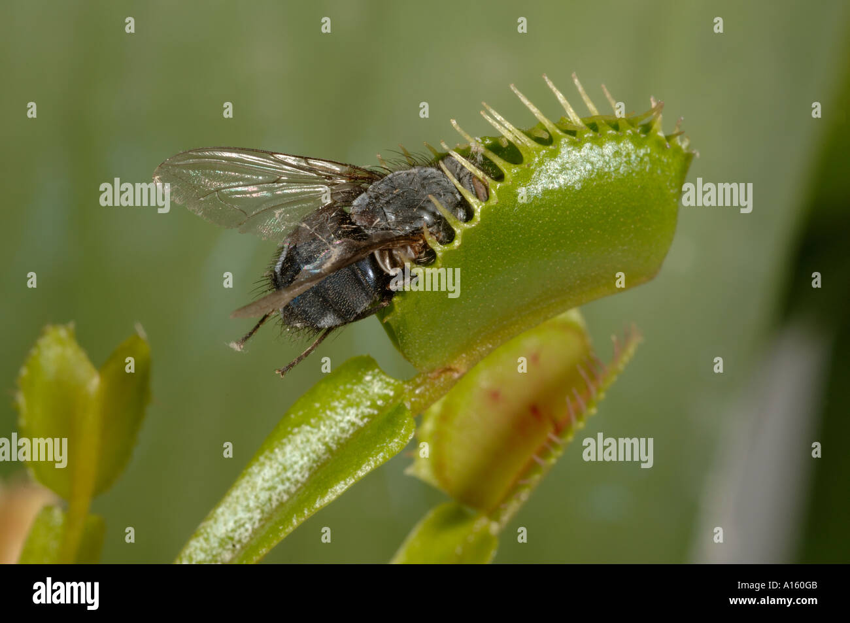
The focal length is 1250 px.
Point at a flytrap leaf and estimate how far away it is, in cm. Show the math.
Location: (546, 230)
Edges: (403, 353), (676, 128)
Size in pixels = √((676 - 403)² + (353 - 128)²) = 354 px
Real size ≈ 1.5 cm
Distance from the camera = focal length × real size / size in pixels = 1250 × 1.5 / 354 = 5.3 cm
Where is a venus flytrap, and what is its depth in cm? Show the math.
Location: (501, 317)
Edges: (254, 559), (662, 104)
Size in pixels = √((662 - 254)² + (559 - 104)²) = 611 px
Real size ≈ 2.7 cm
Distance from the camera = focal length × real size / size in pixels = 1250 × 2.7 / 611 = 5.5 cm
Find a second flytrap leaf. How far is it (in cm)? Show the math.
Location: (306, 463)
Edges: (178, 562), (394, 380)
Size in pixels = √((394 - 178)² + (562 - 380)²) = 282 px
Real size ≈ 1.2 cm
Distance from the camera = focal length × real size / size in pixels = 1250 × 1.2 / 282 = 5.3 cm
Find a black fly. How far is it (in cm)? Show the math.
Location: (322, 226)
Edges: (153, 178), (450, 241)
Size in pixels = √((450 - 153)² + (241 - 178)²) = 304 px
Real size ≈ 1.5 cm
Distance from the camera = focal length × real size / size in pixels = 1250 × 1.5 / 304 = 6.2 cm
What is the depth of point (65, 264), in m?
0.082
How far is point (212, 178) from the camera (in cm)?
6.6
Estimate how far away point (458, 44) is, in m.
0.085
